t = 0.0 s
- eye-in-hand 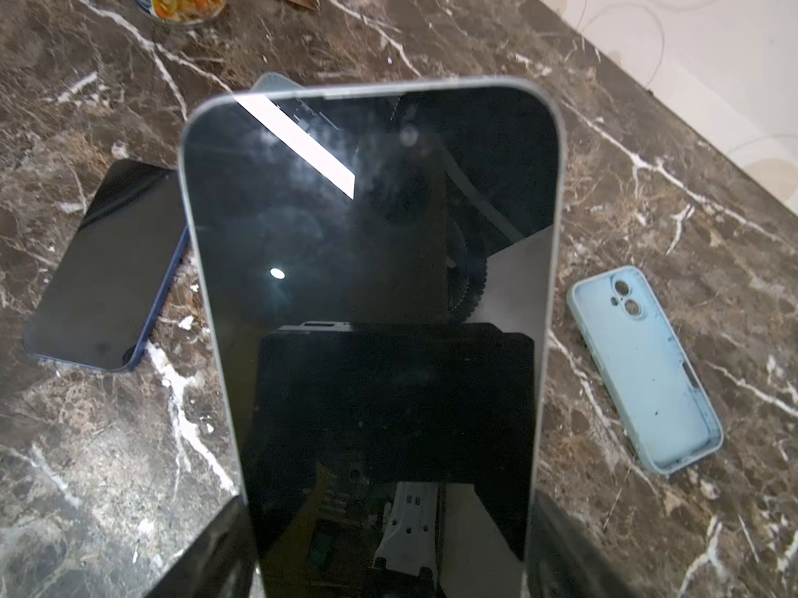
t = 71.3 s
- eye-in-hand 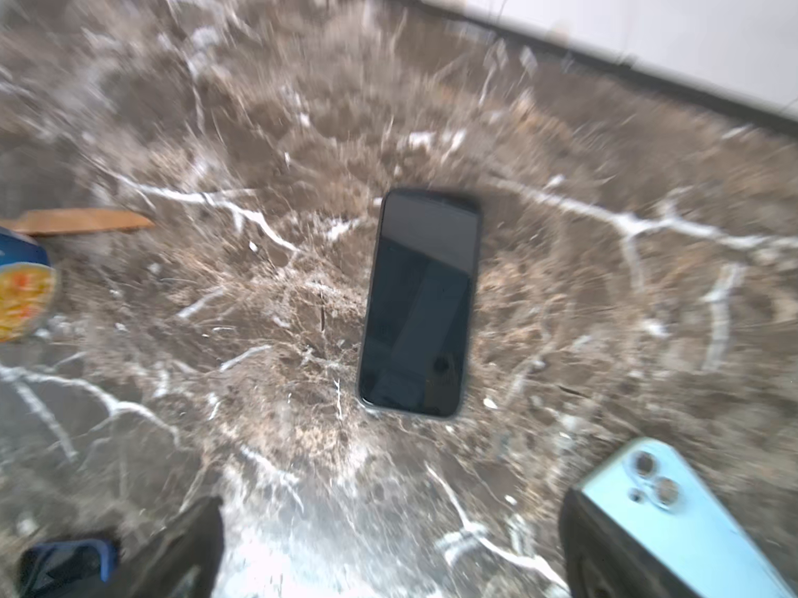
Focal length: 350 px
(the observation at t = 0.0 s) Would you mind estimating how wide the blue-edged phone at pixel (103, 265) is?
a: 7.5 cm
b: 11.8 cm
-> a
